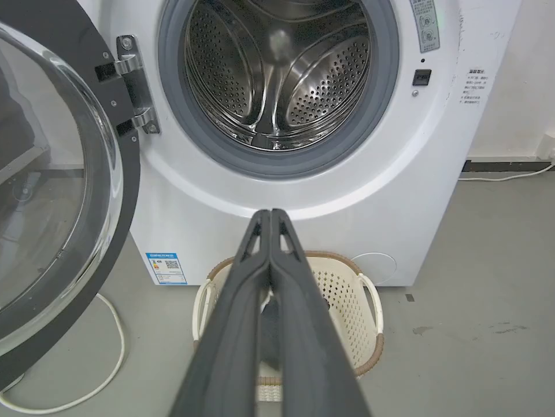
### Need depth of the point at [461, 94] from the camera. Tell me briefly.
Roughly 37.9 centimetres.

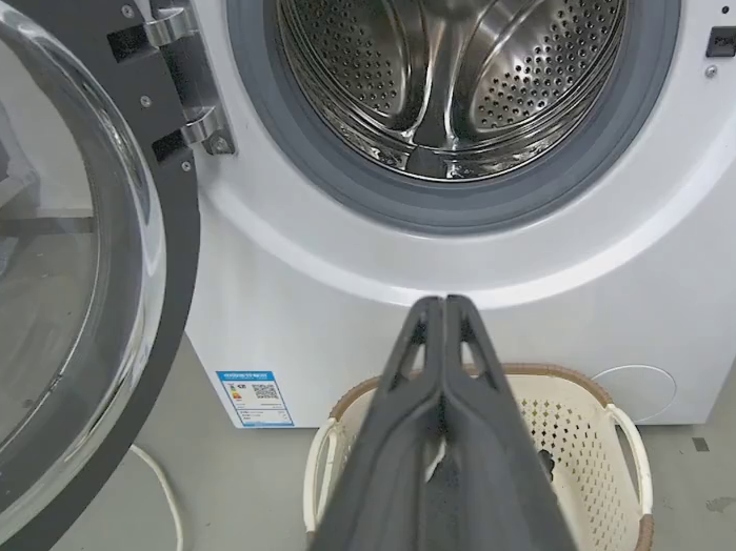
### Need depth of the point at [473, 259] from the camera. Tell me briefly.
Roughly 49.5 centimetres.

